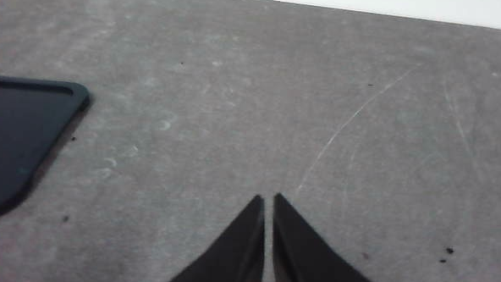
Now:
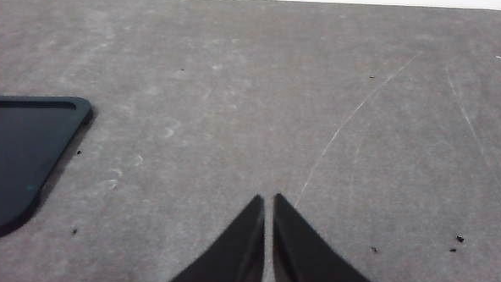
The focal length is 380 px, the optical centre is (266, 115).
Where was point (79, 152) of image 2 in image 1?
[73, 138]
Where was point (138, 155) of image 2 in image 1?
[133, 146]
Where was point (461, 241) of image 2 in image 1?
[451, 253]
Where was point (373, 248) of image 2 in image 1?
[364, 254]
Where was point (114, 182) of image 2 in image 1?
[108, 171]
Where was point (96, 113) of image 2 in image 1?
[92, 100]
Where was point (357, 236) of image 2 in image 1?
[349, 241]
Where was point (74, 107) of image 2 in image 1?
[71, 93]
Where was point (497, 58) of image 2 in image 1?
[493, 75]
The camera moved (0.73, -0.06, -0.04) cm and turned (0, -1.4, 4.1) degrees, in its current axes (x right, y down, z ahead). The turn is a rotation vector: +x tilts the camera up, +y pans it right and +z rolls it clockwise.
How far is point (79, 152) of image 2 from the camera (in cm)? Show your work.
In image 1: (73, 138)
Lens distortion: small
With the camera's turn undone = (73, 138) rotated by (0, 1.4, -4.1) degrees = (87, 151)
Shift in x = 87 - 79 = 8 px, too small to triangulate
Estimated depth ~ 31.6 cm
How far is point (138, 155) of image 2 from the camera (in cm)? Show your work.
In image 1: (133, 146)
Lens distortion: small
With the camera's turn undone = (133, 146) rotated by (0, 1.4, -4.1) degrees = (146, 155)
Shift in x = 146 - 138 = 8 px, too small to triangulate
Estimated depth ~ 31.7 cm
